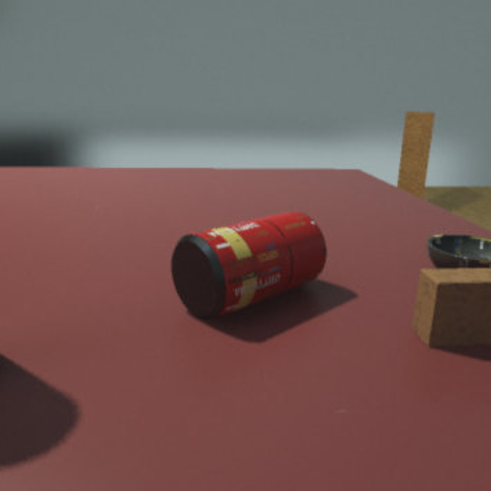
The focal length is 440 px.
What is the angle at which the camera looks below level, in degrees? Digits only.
18
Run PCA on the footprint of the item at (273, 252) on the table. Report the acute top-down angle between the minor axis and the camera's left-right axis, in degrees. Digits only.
48
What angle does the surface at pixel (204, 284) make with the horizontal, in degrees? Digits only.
90
